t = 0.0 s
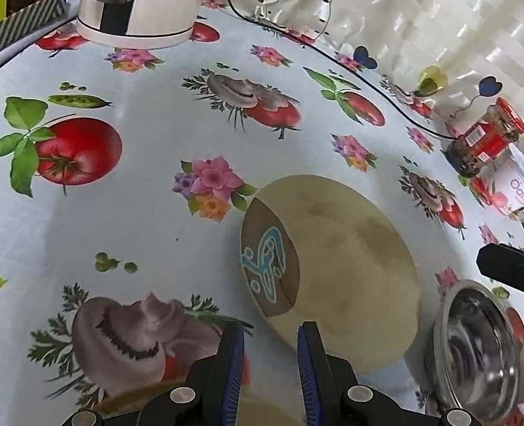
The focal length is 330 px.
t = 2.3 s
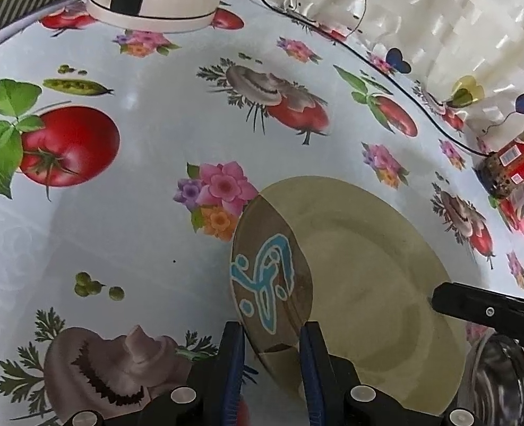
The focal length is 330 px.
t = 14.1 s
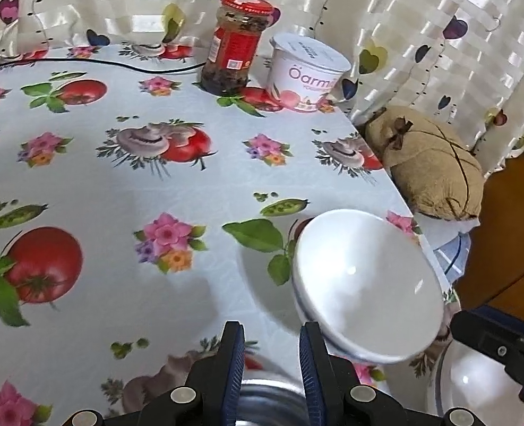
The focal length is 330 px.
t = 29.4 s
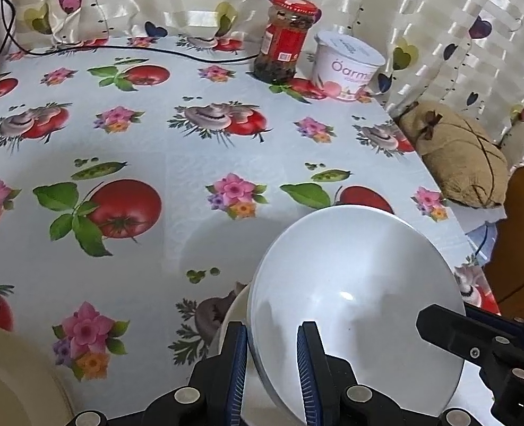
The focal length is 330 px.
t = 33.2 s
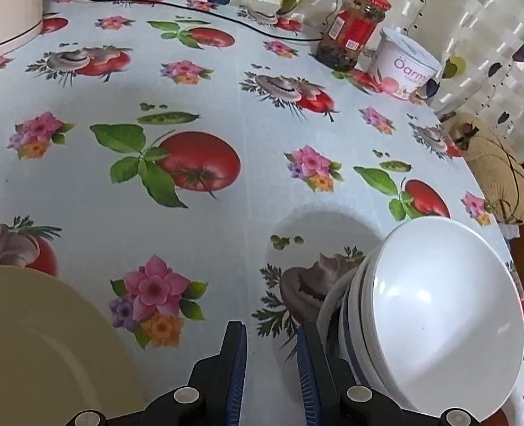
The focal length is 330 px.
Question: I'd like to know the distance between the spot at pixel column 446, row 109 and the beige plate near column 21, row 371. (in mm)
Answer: 840

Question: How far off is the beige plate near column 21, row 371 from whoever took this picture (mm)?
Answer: 114

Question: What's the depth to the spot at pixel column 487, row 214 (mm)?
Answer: 360

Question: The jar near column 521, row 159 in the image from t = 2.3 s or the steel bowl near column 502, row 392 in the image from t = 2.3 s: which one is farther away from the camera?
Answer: jar

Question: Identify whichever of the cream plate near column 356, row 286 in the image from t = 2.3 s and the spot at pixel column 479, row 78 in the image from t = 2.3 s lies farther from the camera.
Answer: spot at pixel column 479, row 78 in the image from t = 2.3 s

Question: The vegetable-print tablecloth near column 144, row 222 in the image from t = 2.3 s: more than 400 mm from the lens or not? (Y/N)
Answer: N

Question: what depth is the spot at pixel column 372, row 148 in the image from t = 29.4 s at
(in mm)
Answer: 423

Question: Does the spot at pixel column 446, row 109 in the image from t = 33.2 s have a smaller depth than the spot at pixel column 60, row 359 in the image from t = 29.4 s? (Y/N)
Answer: N

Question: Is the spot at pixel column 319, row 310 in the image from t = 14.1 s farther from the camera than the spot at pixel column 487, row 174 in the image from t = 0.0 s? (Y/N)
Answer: N

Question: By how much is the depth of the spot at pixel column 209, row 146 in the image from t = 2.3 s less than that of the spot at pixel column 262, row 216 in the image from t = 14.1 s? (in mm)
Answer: 83

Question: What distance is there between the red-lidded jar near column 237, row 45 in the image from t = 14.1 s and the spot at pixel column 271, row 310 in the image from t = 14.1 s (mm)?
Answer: 310

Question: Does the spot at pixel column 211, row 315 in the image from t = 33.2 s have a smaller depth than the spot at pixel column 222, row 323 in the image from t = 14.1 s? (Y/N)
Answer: Y

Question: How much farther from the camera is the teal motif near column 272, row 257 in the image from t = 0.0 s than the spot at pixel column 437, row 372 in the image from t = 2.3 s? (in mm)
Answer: 56

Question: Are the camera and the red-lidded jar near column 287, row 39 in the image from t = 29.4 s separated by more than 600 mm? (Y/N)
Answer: N

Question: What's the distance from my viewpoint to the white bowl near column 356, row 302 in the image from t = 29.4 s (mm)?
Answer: 176

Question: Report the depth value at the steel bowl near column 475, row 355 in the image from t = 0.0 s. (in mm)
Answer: 232

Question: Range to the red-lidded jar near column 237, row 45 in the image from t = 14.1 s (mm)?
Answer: 364

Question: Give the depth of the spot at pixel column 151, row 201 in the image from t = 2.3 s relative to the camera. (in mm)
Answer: 175

